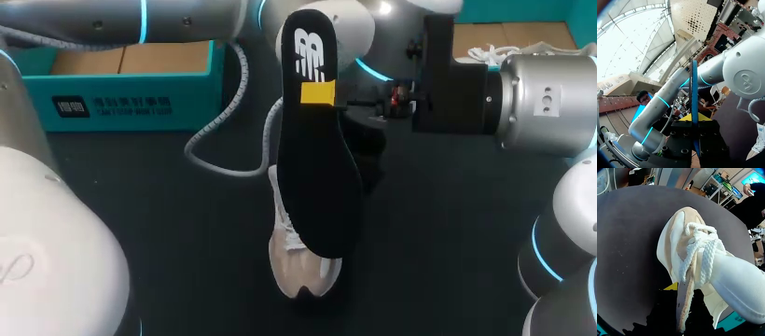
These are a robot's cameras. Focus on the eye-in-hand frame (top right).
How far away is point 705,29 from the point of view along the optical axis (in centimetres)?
542.6

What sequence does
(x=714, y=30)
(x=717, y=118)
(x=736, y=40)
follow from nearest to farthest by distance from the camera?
(x=717, y=118), (x=736, y=40), (x=714, y=30)

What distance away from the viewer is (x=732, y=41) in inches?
171.06

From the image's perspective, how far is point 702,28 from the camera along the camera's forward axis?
5.522m

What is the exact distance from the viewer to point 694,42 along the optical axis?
22.408ft

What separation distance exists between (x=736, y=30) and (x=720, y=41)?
6.402 feet

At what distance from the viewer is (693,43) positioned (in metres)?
6.934

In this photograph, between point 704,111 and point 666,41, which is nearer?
point 704,111

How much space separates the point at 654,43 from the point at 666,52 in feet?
6.496

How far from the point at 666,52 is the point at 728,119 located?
838.2cm

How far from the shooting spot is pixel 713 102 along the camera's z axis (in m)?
1.836

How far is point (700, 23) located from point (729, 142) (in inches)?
325.23

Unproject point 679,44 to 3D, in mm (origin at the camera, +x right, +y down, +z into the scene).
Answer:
(-359, -4511, 7740)

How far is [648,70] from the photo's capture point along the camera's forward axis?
7250mm

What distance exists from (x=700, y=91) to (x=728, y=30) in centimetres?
598.1

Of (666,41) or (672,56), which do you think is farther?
(672,56)

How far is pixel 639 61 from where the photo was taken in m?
5.809

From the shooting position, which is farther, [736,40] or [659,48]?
[659,48]

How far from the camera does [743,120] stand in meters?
0.331

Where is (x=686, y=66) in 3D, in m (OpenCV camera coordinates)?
(0.551, -1.871, 7.811)

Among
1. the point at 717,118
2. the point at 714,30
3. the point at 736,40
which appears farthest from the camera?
the point at 714,30

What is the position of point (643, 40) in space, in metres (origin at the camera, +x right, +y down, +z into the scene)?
(-3.392, -3.582, 4.882)

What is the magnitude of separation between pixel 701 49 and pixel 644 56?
5614 mm
